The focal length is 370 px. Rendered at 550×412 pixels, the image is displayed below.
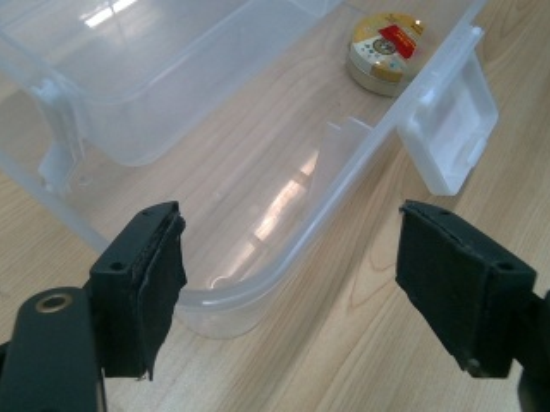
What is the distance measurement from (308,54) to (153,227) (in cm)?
27.4

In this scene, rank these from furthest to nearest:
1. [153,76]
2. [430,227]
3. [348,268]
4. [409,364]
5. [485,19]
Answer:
[485,19]
[153,76]
[348,268]
[409,364]
[430,227]

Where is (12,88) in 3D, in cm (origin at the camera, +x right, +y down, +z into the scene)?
(-20.5, -9.2, 27.7)

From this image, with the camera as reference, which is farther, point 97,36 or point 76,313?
point 97,36

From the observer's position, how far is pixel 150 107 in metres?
0.278

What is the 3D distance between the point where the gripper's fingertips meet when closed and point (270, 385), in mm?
118

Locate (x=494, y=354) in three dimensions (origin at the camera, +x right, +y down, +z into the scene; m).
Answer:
(0.043, 0.029, 0.075)

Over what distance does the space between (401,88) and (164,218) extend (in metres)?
0.247

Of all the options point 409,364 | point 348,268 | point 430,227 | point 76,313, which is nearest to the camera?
point 76,313

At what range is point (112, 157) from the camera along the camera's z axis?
0.834ft

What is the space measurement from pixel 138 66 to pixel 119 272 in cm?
27.6

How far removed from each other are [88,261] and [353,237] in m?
0.163

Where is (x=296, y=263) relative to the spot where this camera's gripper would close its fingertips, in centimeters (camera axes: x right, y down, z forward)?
(1.0, 2.7, 11.4)

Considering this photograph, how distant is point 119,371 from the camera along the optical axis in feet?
0.235

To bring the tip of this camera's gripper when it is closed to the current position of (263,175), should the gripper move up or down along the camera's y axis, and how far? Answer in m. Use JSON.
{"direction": "up", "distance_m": 0.028}

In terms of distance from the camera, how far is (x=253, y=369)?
19.7cm

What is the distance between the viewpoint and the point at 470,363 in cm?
7.7

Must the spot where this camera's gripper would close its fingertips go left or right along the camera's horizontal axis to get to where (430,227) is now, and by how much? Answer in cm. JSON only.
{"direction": "right", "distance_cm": 3.4}

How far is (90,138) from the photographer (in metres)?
0.261

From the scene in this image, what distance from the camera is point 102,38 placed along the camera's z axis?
0.310 m

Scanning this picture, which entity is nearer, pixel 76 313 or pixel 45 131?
pixel 76 313

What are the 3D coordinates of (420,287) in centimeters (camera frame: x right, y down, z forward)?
(3.6, 2.0, 9.4)

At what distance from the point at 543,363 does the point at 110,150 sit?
0.260m

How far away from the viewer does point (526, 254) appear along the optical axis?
24.3cm

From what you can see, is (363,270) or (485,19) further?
(485,19)

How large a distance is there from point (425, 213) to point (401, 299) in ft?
0.474

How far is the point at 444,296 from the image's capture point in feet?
0.278
